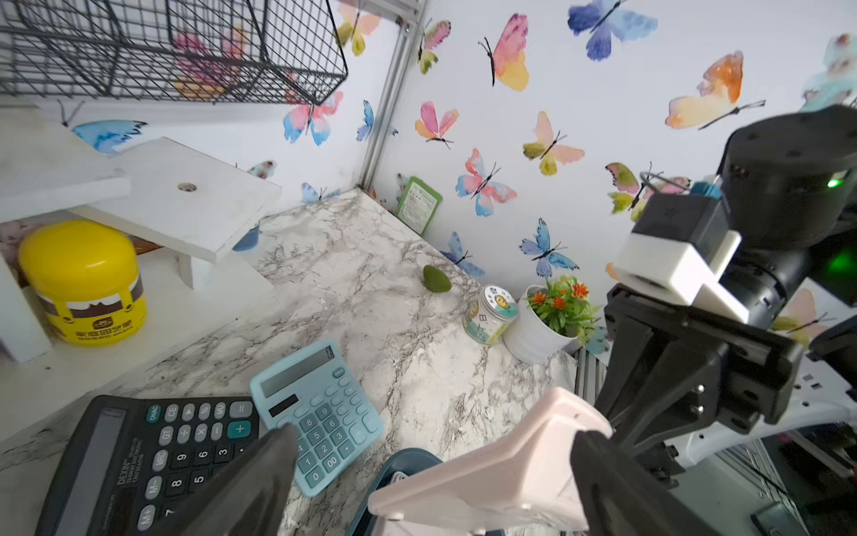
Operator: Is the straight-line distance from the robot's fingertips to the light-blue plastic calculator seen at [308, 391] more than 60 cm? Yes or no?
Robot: No.
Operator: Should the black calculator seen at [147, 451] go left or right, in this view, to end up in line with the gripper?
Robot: Right.
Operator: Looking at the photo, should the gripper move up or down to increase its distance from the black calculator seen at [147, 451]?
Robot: Up.
